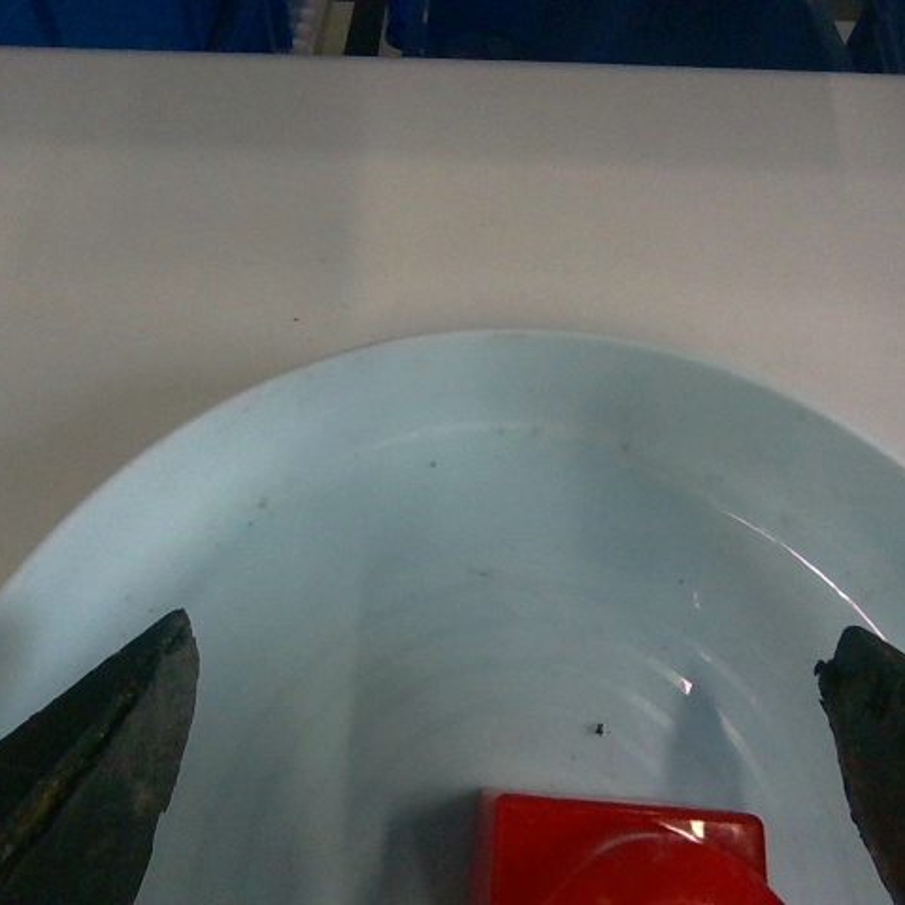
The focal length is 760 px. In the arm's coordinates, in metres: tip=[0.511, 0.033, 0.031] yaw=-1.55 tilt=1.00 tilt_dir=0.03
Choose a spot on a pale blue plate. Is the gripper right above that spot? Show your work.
Pale blue plate: at (394, 547)
Spot straight below the gripper: (496, 681)
Gap right in the image: about -0.019 m
Gap up in the image: about 0.023 m
Image right, in the arm's axes = (cos(yaw), sin(yaw)) = (cos(-1.55), sin(-1.55)) = (0.021, -1.000)
Image up, in the arm's axes = (-sin(yaw), cos(yaw)) = (1.000, 0.021)
Move = gap right * image right + gap up * image up = -0.019 * (0.021, -1.000) + 0.023 * (1.000, 0.021) = (0.023, 0.019) m
Target = tip + move = (0.511, 0.033) + (0.023, 0.019) = (0.534, 0.052) m
Length of the move = sqrt(0.023^2 + 0.019^2) = 0.030 m
Lined up (within 0.02 m)? 0.030 >= 0.02, so no
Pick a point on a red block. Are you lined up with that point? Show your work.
Red block: at (628, 855)
Spot straight below the gripper: (496, 681)
Gap right in the image: about 0.014 m
Gap up in the image: about -0.025 m
Image right, in the arm's axes = (cos(yaw), sin(yaw)) = (cos(-1.55), sin(-1.55)) = (0.021, -1.000)
Image up, in the arm's axes = (-sin(yaw), cos(yaw)) = (1.000, 0.021)
Move = gap right * image right + gap up * image up = 0.014 * (0.021, -1.000) + (-0.025) * (1.000, 0.021) = (-0.025, -0.015) m
Target = tip + move = (0.511, 0.033) + (-0.025, -0.015) = (0.486, 0.018) m
Length of the move = sqrt((-0.025)^2 + (-0.015)^2) = 0.029 m
Lined up (within 0.02 m)? 0.029 >= 0.02, so no
